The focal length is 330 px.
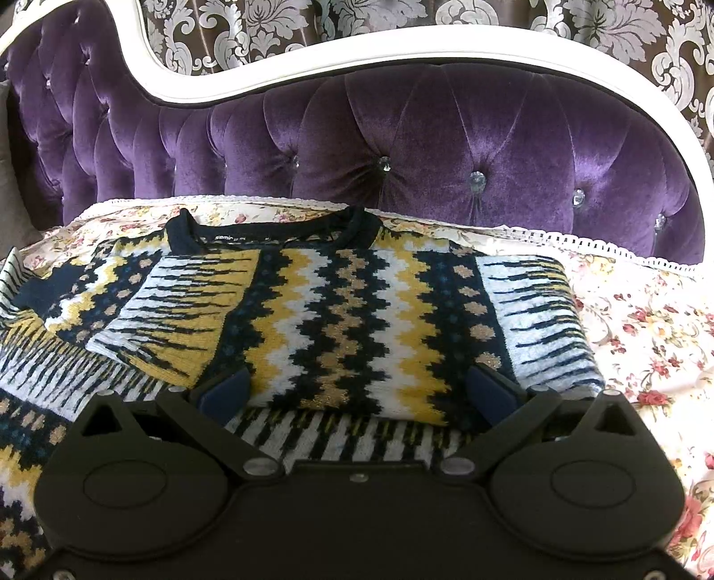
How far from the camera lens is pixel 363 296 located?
17.7 cm

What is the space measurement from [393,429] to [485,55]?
300 mm

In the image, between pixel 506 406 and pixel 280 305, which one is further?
pixel 280 305

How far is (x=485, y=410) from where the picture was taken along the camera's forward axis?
10.7 centimetres

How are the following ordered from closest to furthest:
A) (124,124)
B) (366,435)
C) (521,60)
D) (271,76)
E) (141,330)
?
(366,435), (141,330), (521,60), (271,76), (124,124)

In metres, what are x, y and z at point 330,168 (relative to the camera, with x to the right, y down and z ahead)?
(-0.028, -0.114, 0.292)

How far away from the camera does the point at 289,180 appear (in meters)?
0.31

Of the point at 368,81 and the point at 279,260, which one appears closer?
the point at 279,260

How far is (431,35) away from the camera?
23.4 centimetres

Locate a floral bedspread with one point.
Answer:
(646,321)

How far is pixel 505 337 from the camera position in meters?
0.15

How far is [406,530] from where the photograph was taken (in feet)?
0.14

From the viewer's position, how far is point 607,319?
174 mm

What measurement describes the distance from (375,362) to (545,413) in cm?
8.2

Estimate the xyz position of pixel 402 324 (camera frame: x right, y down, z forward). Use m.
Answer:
(0.020, 0.016, 0.161)

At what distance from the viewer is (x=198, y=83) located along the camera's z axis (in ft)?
1.09

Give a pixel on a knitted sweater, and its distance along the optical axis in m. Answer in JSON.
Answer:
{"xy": [348, 307], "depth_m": 0.171}

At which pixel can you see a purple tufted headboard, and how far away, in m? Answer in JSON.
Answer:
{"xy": [446, 142], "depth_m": 0.250}

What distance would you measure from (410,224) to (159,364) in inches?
8.20

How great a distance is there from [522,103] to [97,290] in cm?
36.2
